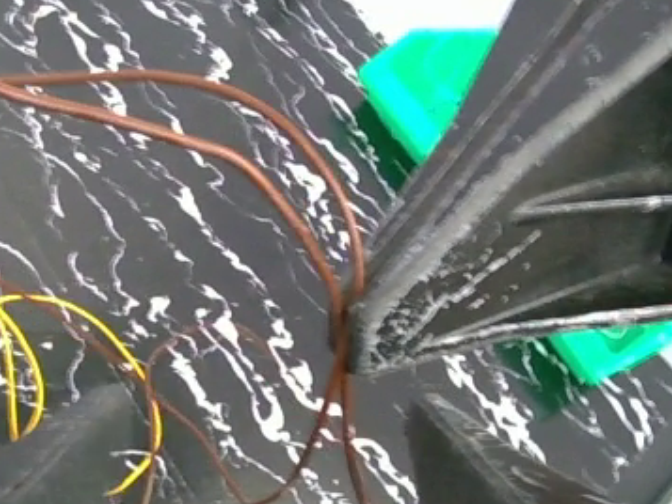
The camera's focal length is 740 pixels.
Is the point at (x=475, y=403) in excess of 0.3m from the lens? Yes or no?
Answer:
yes
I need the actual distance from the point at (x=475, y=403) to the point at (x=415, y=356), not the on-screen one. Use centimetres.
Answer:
46.7
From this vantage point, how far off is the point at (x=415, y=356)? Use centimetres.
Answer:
12.7
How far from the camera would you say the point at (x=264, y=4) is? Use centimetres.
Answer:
77.7
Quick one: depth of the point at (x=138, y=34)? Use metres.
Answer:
0.643
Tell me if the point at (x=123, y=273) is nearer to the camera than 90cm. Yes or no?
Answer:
yes
